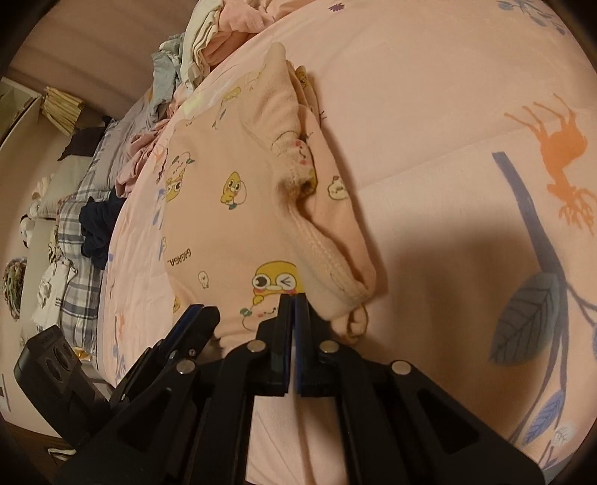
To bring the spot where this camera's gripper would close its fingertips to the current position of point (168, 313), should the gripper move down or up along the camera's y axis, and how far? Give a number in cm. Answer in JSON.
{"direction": "down", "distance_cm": 3.3}

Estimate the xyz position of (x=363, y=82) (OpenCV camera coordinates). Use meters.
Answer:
(0.048, -0.118, 0.133)

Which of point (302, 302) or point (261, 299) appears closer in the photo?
point (302, 302)

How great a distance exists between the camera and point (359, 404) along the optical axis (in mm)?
51

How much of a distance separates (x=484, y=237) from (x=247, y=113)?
14.5 cm

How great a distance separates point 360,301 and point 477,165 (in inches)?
3.30

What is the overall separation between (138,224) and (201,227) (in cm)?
34.2

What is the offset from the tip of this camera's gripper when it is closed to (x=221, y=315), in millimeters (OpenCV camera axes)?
(-53, 11, 13)

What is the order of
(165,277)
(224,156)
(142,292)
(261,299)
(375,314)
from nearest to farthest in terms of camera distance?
(375,314) → (261,299) → (224,156) → (165,277) → (142,292)

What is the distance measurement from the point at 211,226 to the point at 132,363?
11.97 inches

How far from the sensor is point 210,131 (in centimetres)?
18.3

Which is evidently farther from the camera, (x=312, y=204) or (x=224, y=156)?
(x=224, y=156)

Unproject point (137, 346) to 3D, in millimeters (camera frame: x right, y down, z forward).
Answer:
(-232, 148, 243)

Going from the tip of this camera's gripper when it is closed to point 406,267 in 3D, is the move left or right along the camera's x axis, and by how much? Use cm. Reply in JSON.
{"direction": "right", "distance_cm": 4.5}

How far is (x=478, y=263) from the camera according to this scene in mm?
72

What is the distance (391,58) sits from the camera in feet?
0.406

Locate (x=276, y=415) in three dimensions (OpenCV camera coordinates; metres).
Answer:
(-0.012, 0.095, 0.099)

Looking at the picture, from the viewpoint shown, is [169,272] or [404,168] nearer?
[404,168]

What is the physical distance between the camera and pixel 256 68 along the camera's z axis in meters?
0.264

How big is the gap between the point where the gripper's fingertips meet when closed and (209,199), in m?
0.099

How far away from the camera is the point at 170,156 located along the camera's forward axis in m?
0.207

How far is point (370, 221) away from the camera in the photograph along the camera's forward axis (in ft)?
0.345

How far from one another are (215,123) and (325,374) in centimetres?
21.2

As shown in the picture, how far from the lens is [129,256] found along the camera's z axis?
36.5 centimetres

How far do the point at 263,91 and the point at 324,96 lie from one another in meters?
0.056

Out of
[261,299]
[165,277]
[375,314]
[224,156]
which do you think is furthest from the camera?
[165,277]

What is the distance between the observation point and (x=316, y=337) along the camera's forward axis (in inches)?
3.36
